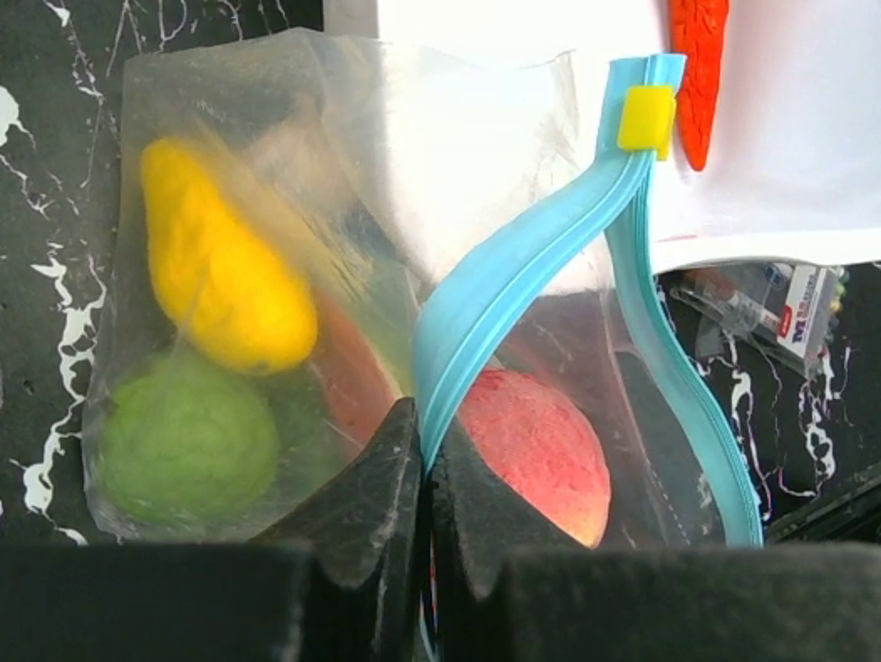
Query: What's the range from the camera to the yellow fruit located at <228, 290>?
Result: I'd estimate 27.5 cm.
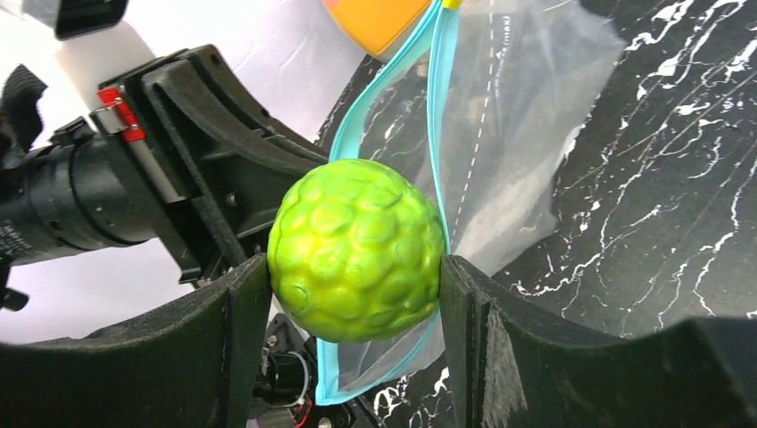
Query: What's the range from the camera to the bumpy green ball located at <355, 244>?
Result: I'd estimate 12.3 cm.
